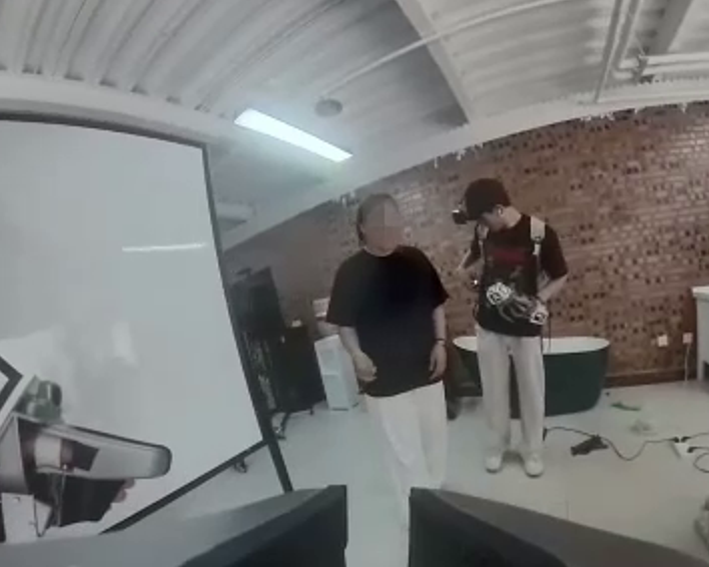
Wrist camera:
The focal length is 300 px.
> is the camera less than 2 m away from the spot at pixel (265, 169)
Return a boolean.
false
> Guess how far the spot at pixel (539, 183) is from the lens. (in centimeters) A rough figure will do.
232 cm
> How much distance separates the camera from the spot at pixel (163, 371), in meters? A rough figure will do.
0.60 m
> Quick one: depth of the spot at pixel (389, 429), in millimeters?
1197 mm
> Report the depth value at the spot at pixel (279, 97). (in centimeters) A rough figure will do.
221 cm
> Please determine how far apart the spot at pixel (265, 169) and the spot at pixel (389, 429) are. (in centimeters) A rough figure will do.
305 cm
